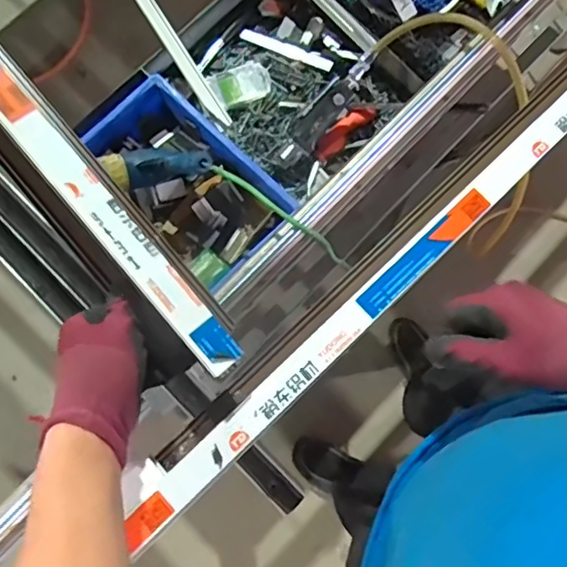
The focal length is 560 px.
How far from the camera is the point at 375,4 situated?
1.048 meters

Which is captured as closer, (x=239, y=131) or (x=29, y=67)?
(x=239, y=131)

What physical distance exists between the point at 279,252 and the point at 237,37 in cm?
52.1

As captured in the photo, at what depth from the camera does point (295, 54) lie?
3.489 feet

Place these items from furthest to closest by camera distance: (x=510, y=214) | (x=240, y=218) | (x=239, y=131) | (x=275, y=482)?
(x=510, y=214), (x=239, y=131), (x=240, y=218), (x=275, y=482)

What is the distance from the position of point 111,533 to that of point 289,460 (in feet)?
3.559

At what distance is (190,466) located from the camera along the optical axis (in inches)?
18.09

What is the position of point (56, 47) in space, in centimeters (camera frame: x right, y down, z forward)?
(-66.5, -69.2, 163.8)

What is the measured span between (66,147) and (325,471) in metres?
1.073

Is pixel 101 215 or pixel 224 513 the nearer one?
pixel 101 215

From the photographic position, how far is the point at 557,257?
64.31 inches

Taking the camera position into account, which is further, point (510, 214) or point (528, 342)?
point (510, 214)

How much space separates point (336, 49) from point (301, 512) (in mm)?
1064

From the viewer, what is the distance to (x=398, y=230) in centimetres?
60.6

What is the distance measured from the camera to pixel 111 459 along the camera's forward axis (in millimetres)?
392

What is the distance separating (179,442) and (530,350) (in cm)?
31.8

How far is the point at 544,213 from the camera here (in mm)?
1490

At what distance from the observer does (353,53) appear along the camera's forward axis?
1.064 meters

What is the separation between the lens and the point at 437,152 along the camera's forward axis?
180.5 centimetres

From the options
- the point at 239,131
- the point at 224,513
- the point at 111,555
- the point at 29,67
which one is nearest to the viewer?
the point at 111,555

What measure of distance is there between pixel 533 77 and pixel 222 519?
1534mm

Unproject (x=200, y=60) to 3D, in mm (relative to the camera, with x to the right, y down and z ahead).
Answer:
(-157, -424, 1065)

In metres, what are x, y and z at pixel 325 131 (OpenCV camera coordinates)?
(0.072, -0.264, 0.971)
